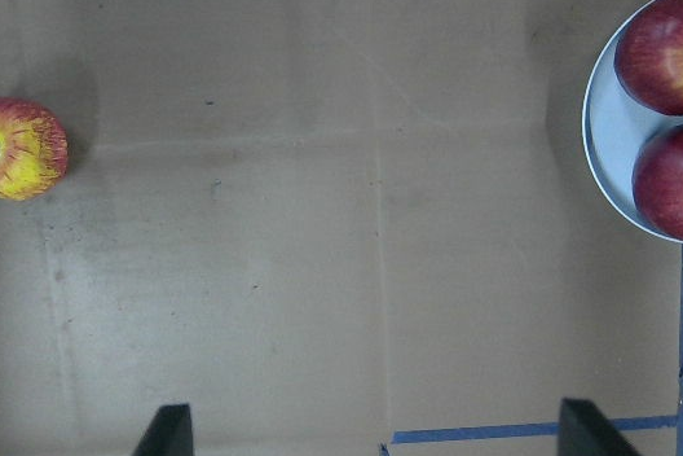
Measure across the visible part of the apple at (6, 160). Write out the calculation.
True size ≈ 6.5 cm
Edges: (6, 97), (6, 198)
Size in the image = 198 - 97 = 101 px
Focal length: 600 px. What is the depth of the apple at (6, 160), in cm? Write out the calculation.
Distance = focal length × true size / size in the image = 600 × 6.5 / 101 = 38.6 cm
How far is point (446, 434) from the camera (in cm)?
47.1
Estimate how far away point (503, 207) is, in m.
0.445
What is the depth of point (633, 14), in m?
0.399
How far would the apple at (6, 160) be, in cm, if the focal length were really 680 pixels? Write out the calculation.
Distance = focal length × true size / size in the image = 680 × 6.5 / 101 = 43.8 cm
